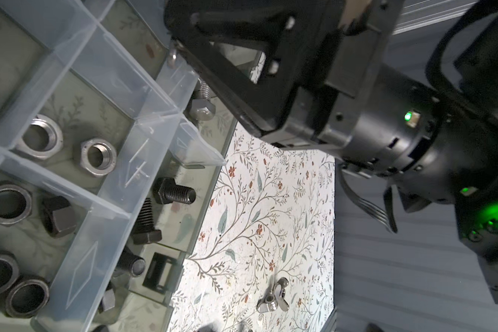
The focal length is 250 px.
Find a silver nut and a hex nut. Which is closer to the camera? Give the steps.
Silver nut: pixel (97, 149), depth ≈ 18.1 cm
Hex nut: pixel (57, 209), depth ≈ 14.6 cm
Compare the depths: 14.6 < 18.1
Closer: hex nut
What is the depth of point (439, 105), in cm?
13.9
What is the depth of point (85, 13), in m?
0.121
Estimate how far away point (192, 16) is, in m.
0.133
